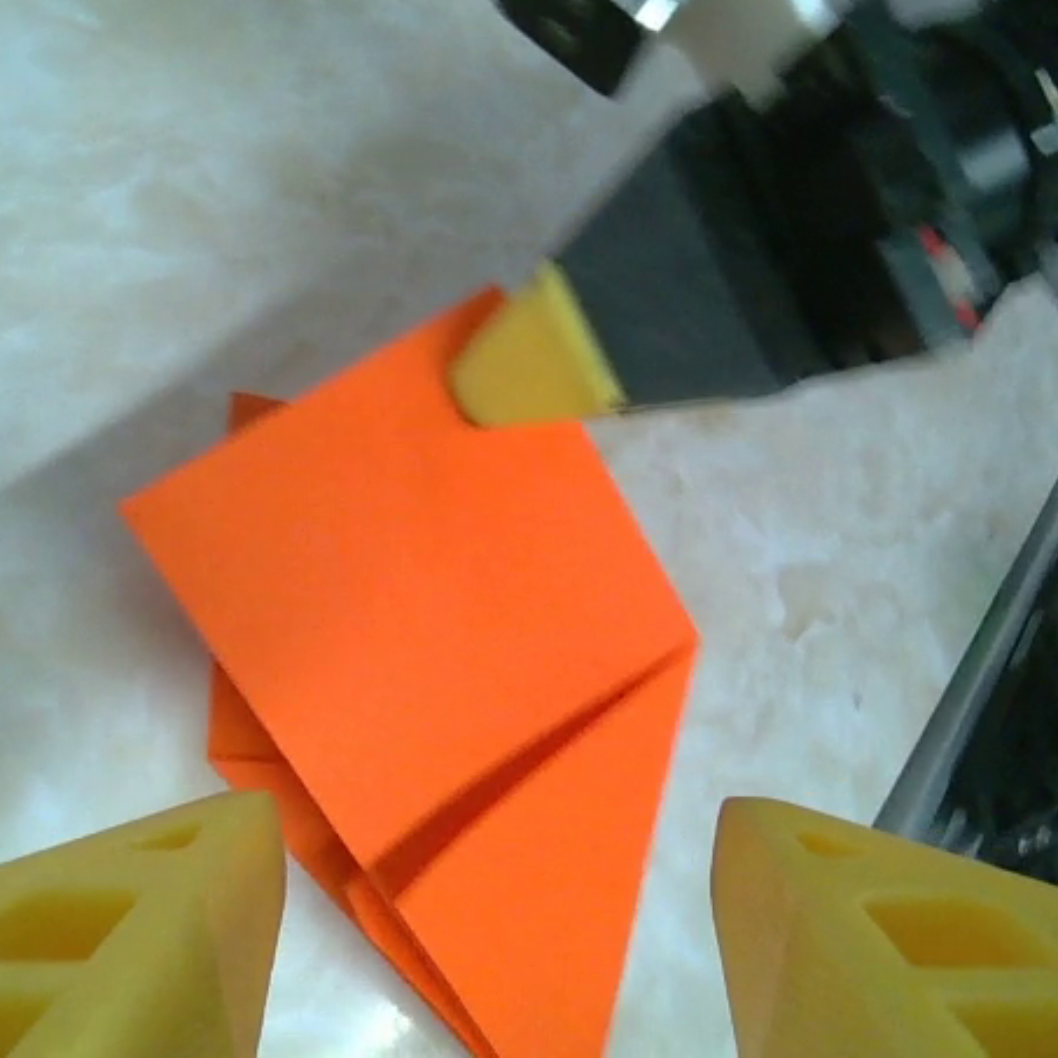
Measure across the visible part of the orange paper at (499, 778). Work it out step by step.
True size ≈ 15.9 cm
Endpoints: (293, 405), (616, 989)
Size in the image = √((616 − 293)² + (989 − 405)²) = 667 px
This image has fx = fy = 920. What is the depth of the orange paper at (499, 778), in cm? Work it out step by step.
Distance = focal length × true size ÷ size in the image = 920 × 15.9 ÷ 667 = 21.9 cm
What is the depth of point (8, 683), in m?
0.200
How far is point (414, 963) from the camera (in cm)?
21.4
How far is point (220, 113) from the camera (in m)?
0.280
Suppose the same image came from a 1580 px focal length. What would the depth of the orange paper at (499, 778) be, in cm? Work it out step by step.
Distance = focal length × true size ÷ size in the image = 1580 × 15.9 ÷ 667 = 37.7 cm
